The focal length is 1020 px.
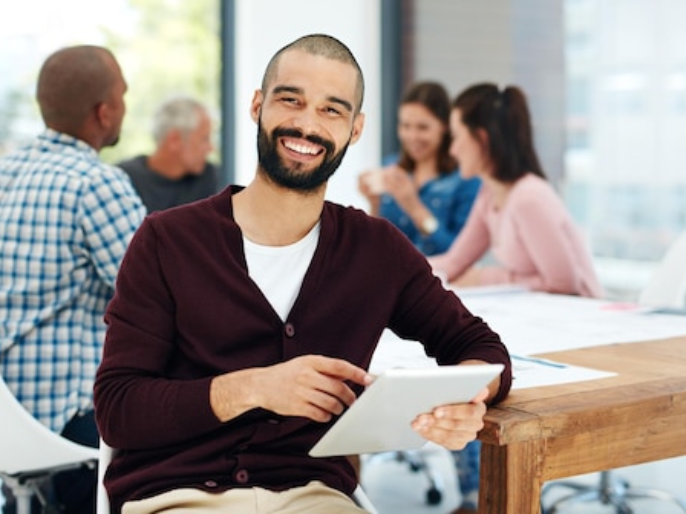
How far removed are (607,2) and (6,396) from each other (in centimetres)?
354

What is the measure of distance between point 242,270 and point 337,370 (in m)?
0.26

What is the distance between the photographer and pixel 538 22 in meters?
5.12

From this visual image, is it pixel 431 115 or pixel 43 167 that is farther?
pixel 431 115

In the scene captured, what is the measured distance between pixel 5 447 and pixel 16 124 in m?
3.24

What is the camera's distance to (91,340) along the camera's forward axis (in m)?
2.25

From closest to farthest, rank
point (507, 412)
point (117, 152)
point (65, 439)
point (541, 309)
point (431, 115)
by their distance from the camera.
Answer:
point (507, 412)
point (65, 439)
point (541, 309)
point (431, 115)
point (117, 152)

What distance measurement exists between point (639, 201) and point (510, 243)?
1751 millimetres

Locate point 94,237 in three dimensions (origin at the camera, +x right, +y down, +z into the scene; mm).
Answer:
(-532, -41, 2170)

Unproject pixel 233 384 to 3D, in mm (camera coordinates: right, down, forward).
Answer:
(-148, 173, 1380)

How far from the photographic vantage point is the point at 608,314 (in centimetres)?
239

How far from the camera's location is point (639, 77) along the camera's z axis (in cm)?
452

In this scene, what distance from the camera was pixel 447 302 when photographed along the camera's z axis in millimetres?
1628

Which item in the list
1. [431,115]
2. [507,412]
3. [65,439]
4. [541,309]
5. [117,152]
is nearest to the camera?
[507,412]

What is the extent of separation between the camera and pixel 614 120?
4.63 metres

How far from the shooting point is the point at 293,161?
5.12ft

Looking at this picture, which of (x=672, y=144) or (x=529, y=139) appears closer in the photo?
(x=529, y=139)

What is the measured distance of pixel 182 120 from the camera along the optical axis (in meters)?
3.99

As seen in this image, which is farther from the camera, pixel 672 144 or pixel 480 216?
pixel 672 144

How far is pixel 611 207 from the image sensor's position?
469 cm

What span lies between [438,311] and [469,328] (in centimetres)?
5

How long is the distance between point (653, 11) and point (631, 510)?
2309mm

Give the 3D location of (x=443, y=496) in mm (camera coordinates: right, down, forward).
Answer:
(332, 795, 3408)
